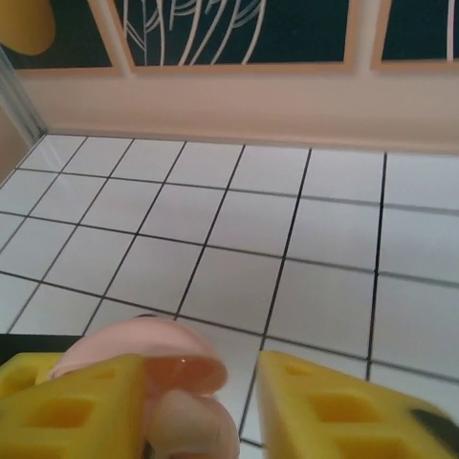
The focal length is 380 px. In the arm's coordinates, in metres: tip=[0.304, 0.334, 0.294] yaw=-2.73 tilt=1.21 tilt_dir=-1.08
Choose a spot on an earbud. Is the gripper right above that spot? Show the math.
Earbud: pixel (185, 423)
Where the gripper would land: (206, 383)
Offset right in the picture ≈ -0.007 m
Offset up in the picture ≈ -0.008 m
Picture right, in the arm's axes = (cos(yaw), sin(yaw)) = (cos(-2.73), sin(-2.73)) = (-0.916, -0.400)
Picture up, in the arm's axes = (-sin(yaw), cos(yaw)) = (0.400, -0.916)
Move = offset right × picture right + offset up × picture up = -0.007 × (-0.916, -0.400) + (-0.008) × (0.400, -0.916) = (0.003, 0.010) m
New position = tip + move = (0.304, 0.334) + (0.003, 0.010) = (0.307, 0.344) m
Distance to move = √(0.003² + 0.010²) = 0.010 m
Lined up (within 0.02 m)? 0.010 < 0.02, so yes
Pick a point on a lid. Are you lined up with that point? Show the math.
Lid: pixel (142, 353)
Where the gripper would land: (206, 383)
Offset right in the picture ≈ -0.014 m
Offset up in the picture ≈ 0.005 m
Picture right, in the arm's axes = (cos(yaw), sin(yaw)) = (cos(-2.73), sin(-2.73)) = (-0.916, -0.400)
Picture up, in the arm's axes = (-sin(yaw), cos(yaw)) = (0.400, -0.916)
Move = offset right × picture right + offset up × picture up = -0.014 × (-0.916, -0.400) + 0.005 × (0.400, -0.916) = (0.015, 0.001) m
New position = tip + move = (0.304, 0.334) + (0.015, 0.001) = (0.319, 0.335) m
Distance to move = √(0.015² + 0.001²) = 0.015 m
Lined up (within 0.02 m)? 0.015 < 0.02, so yes
